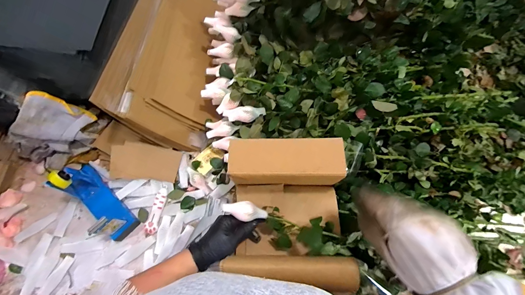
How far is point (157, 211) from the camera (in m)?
0.575
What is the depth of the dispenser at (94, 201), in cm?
54.6
